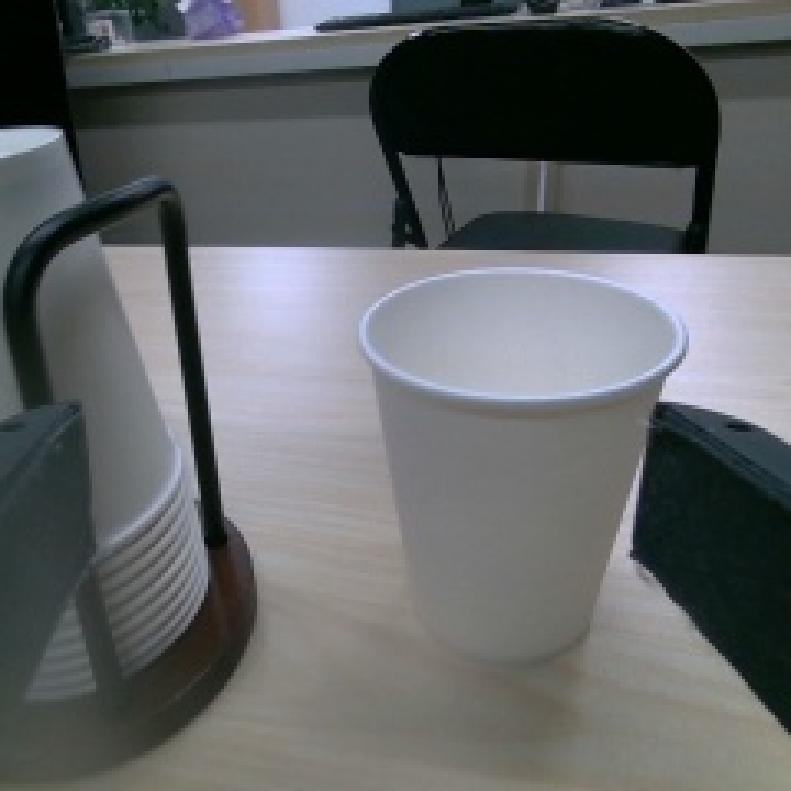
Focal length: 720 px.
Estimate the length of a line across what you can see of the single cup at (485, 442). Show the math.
Actual span ≈ 10.4 cm
Endpoints: (422, 619), (546, 272)
Span in the image = sqrt((546 - 422)^2 + (619 - 272)^2) = 368 px
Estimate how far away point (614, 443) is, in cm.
15.5
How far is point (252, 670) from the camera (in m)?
0.201
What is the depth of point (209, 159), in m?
1.653
